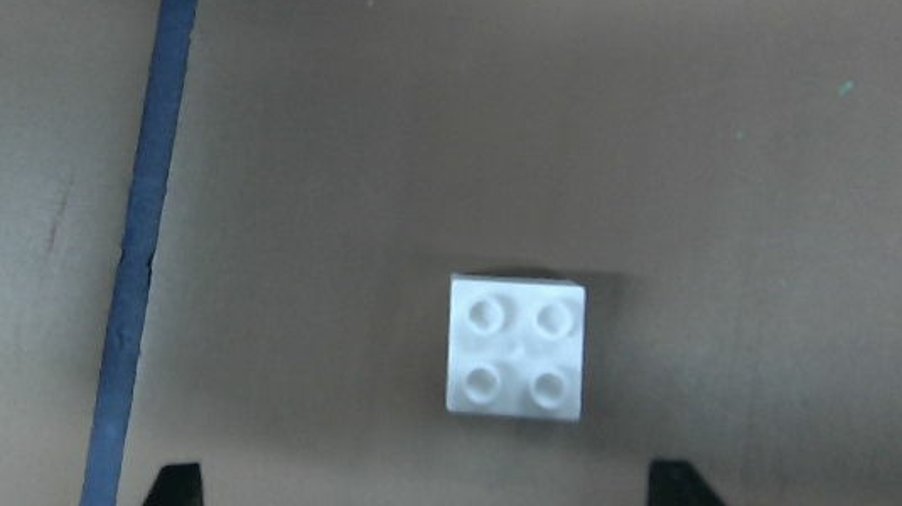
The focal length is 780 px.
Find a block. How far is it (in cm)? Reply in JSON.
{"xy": [516, 329], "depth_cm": 18.6}
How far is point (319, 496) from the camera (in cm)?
20.7
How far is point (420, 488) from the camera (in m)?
0.205
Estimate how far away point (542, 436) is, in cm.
20.4
